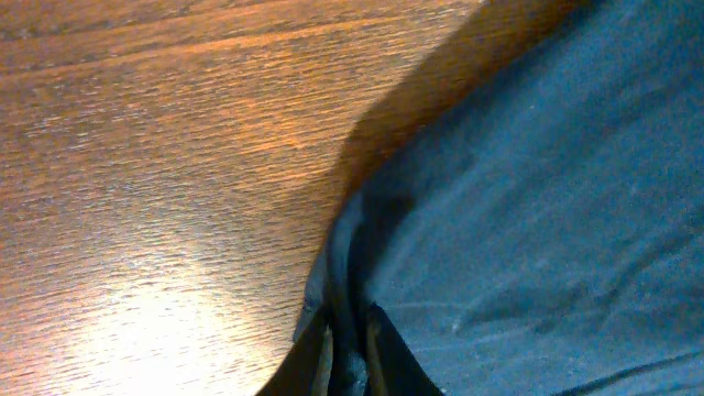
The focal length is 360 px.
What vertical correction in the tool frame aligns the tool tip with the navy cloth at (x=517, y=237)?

up 0.7 inches

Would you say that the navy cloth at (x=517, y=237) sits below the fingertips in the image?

no

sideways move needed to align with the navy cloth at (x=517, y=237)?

right 1.9 inches

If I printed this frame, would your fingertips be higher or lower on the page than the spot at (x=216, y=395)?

higher

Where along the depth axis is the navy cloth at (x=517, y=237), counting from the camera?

4.0 inches

